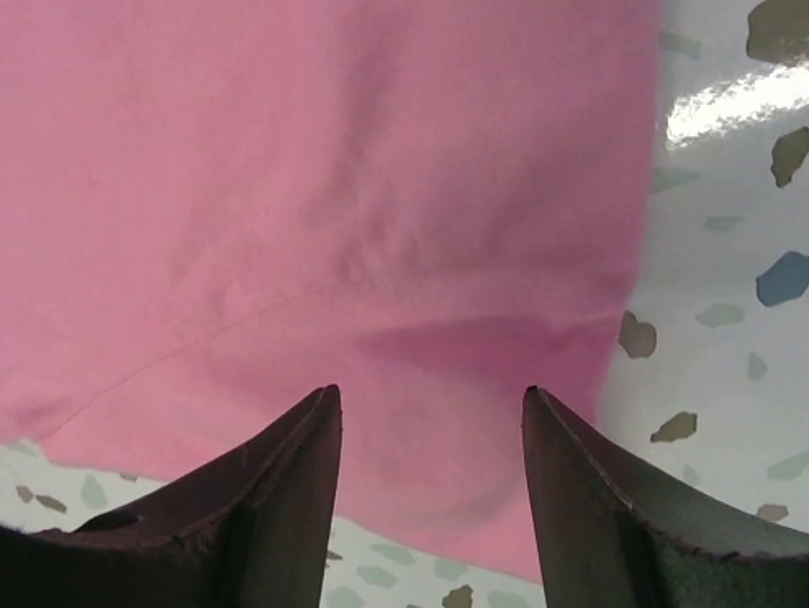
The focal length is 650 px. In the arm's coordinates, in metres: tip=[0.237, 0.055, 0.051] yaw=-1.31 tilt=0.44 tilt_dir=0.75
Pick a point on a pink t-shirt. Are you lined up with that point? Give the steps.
Pink t-shirt: pixel (228, 167)
Going straight down, the gripper lands at: (462, 323)
Gap right in the picture ≈ -0.064 m
Gap up in the picture ≈ 0.042 m
Picture right, in the arm's axes = (cos(yaw), sin(yaw)) = (cos(-1.31), sin(-1.31)) = (0.258, -0.966)
Picture up, in the arm's axes = (-sin(yaw), cos(yaw)) = (0.966, 0.258)
Move = gap right × picture right + gap up × picture up = -0.064 × (0.258, -0.966) + 0.042 × (0.966, 0.258) = (0.024, 0.073) m
Target = tip + move = (0.237, 0.055) + (0.024, 0.073) = (0.261, 0.128) m
Distance to move = √(0.024² + 0.073²) = 0.077 m
Lined up (within 0.02 m)? 0.077 ≥ 0.02, so no
